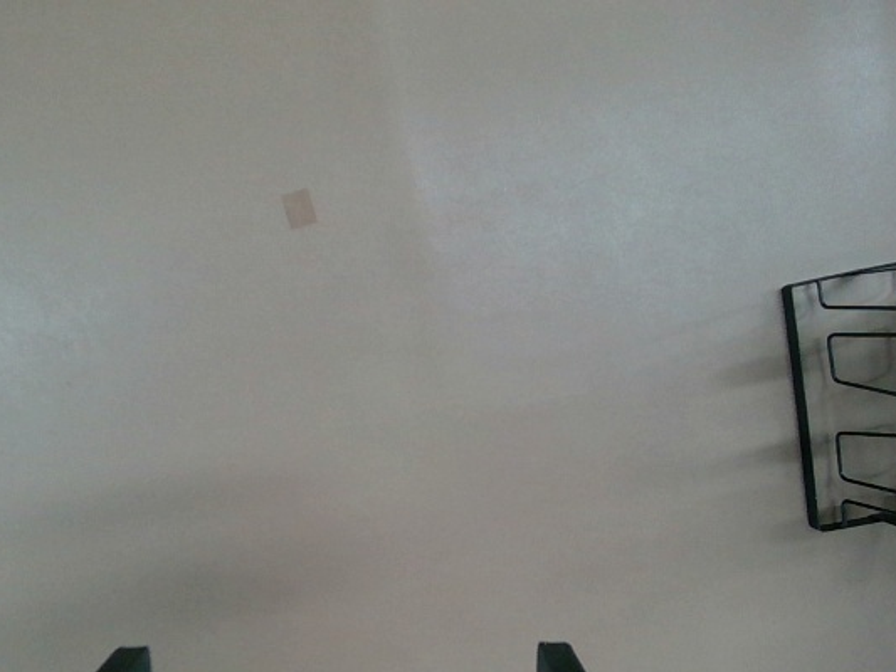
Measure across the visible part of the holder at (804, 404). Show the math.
Physical size ≈ 23.0 cm
Edge pixels: (850, 271), (850, 526)
Size in pixels = 526 - 271 = 255 px
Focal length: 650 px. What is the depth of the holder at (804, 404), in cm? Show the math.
Depth = focal length · physical size / size in pixels = 650 · 23.0 / 255 = 58.6 cm
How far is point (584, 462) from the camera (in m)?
0.58
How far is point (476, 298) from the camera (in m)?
0.56
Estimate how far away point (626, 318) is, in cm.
56.6
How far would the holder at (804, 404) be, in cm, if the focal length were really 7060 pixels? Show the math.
Depth = focal length · physical size / size in pixels = 7060 · 23.0 / 255 = 636.8 cm
